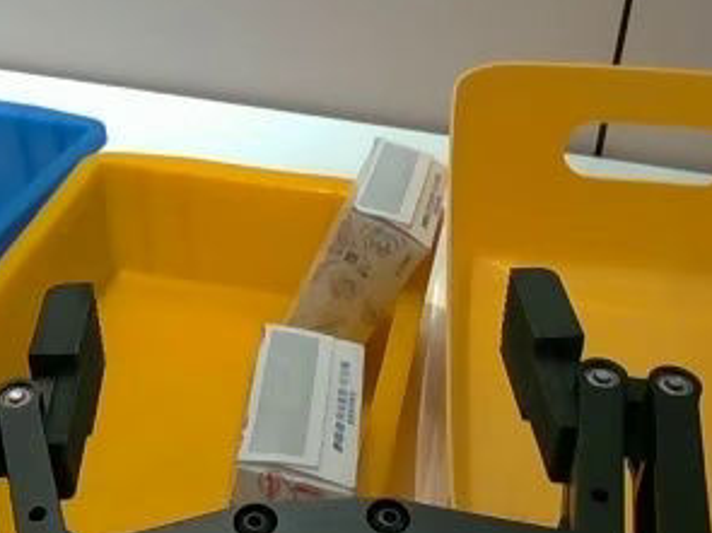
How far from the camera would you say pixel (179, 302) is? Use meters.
That's 0.461 m.
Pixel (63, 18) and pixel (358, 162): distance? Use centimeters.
Just about 23.2 cm.
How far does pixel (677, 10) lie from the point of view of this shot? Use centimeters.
Approximately 51.8 cm.
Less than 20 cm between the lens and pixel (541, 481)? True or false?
False
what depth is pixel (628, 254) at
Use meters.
The camera is 0.476 m from pixel (628, 254).
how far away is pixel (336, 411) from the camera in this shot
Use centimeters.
27.6 cm from the camera.
